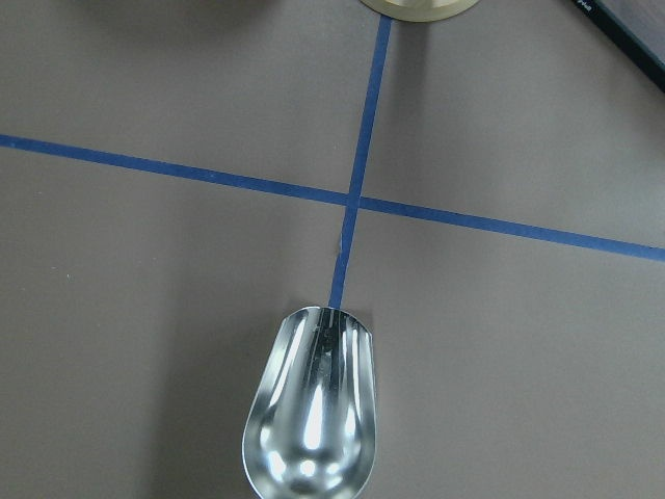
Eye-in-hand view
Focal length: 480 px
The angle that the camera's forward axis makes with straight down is 3°.
